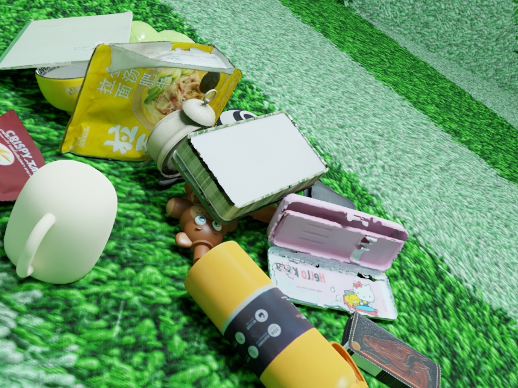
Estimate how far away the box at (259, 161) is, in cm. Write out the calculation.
Endpoints: (190, 187), (304, 135)
Real size: about 16.2 cm
Size in the image = sqrt((304 - 190)^2 + (187 - 135)^2) = 125 px
Focal length: about 550 px
Depth = focal length * real size / size in the image = 550 * 16.2 / 125 = 71.3 cm
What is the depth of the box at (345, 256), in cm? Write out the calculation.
Endpoints: (267, 229), (398, 254)
Real size: about 17.7 cm
Size in the image = sqrt((398 - 267)^2 + (254 - 229)^2) = 133 px
Depth = focal length * real size / size in the image = 550 * 17.7 / 133 = 73.2 cm
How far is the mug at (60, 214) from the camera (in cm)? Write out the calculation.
Endpoints: (60, 160), (60, 284)
Real size: about 12.1 cm
Size in the image = 284 - 160 = 124 px
Depth = focal length * real size / size in the image = 550 * 12.1 / 124 = 53.7 cm
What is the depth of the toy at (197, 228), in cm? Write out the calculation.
Endpoints: (171, 198), (217, 245)
Real size: about 8.1 cm
Size in the image = sqrt((217 - 171)^2 + (245 - 198)^2) = 66 px
Depth = focal length * real size / size in the image = 550 * 8.1 / 66 = 67.5 cm
